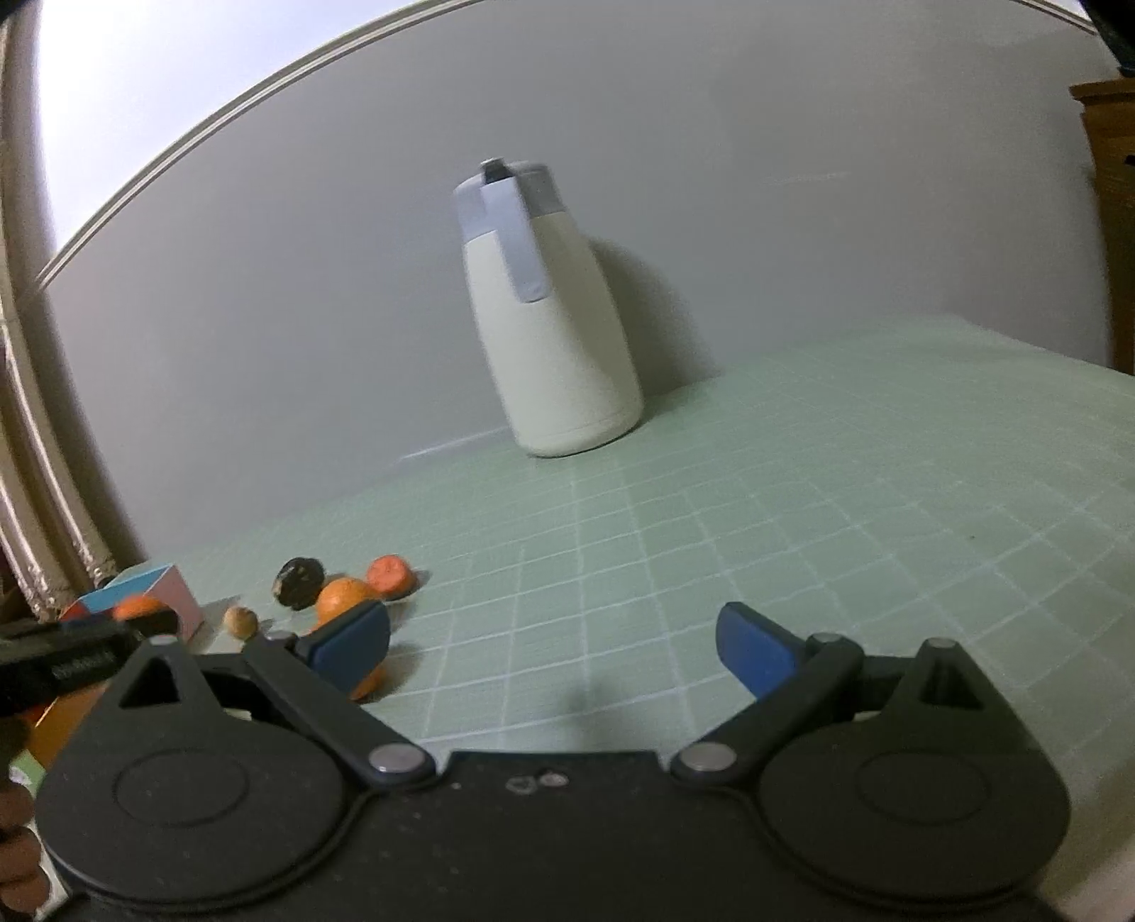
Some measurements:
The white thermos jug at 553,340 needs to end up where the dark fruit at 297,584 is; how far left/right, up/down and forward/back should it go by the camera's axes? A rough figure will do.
left: 19 cm, down: 19 cm and back: 8 cm

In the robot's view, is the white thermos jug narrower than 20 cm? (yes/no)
yes

